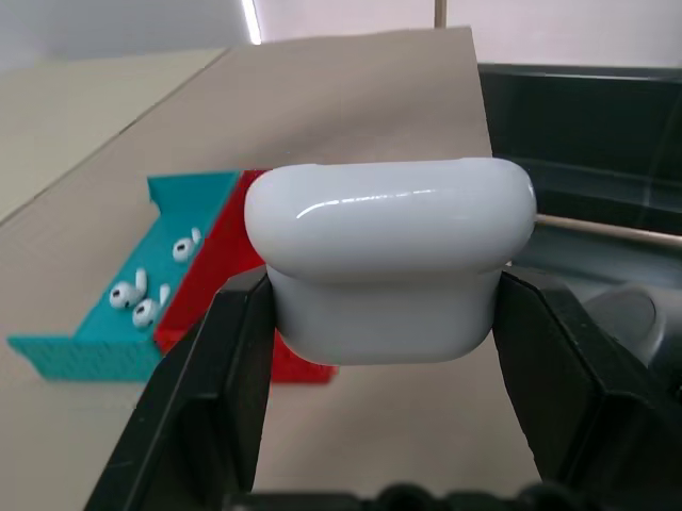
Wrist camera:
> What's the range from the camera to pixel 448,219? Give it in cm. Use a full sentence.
The camera is separated from pixel 448,219 by 7.2 cm.
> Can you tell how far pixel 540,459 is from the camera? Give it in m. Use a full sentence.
The camera is separated from pixel 540,459 by 0.072 m.
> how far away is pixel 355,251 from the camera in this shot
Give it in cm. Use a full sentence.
From the lens, pixel 355,251 is about 7.4 cm away.
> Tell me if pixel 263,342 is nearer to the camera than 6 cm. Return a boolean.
false
